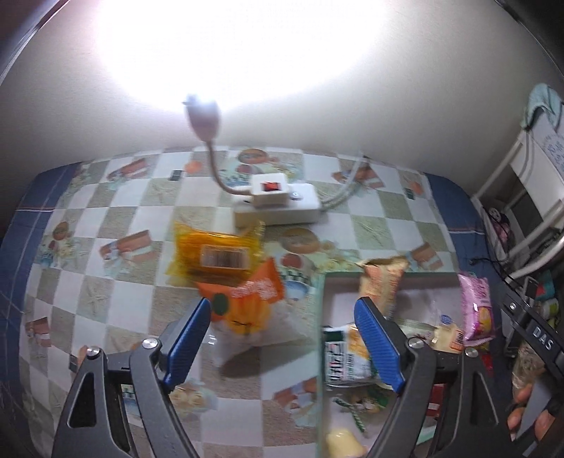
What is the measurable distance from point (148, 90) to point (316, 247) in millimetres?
378

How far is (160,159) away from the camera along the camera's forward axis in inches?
13.04

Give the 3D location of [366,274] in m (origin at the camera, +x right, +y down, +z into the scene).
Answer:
(0.091, 0.034, 0.216)

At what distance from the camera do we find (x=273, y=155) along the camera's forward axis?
35.0 cm

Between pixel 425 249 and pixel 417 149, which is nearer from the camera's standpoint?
pixel 425 249

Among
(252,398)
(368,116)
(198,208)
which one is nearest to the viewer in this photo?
(252,398)

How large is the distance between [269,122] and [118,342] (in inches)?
15.56

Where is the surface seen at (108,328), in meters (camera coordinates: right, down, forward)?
(-0.213, 0.106, 0.188)

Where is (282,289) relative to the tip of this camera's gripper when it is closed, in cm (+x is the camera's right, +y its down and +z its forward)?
(0.2, 1.1, 7.8)

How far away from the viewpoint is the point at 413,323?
0.203 meters

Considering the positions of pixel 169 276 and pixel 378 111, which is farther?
pixel 378 111

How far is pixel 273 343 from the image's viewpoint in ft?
0.701

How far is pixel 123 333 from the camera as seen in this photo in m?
0.190

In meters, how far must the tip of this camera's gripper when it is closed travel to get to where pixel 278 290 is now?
0.074

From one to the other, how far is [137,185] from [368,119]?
1.372ft

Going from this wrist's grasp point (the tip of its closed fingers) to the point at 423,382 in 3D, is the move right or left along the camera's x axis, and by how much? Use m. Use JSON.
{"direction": "right", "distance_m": 0.047}

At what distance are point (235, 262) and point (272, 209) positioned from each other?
0.275 ft

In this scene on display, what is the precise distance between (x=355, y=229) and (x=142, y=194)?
1.102ft

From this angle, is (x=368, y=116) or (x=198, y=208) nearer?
(x=198, y=208)

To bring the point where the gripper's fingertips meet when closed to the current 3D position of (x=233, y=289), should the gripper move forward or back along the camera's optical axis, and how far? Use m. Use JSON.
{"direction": "forward", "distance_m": 0.059}

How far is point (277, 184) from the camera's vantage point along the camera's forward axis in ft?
0.833

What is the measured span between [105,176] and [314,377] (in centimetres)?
47.9

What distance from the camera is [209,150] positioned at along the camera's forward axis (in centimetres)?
20.2

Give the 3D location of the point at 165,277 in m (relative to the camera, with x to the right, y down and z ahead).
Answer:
(-0.141, 0.043, 0.234)

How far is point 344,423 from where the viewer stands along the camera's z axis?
16.8 centimetres

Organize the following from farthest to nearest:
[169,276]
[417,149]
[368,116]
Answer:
[417,149] → [368,116] → [169,276]

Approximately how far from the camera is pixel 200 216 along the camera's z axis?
0.284m
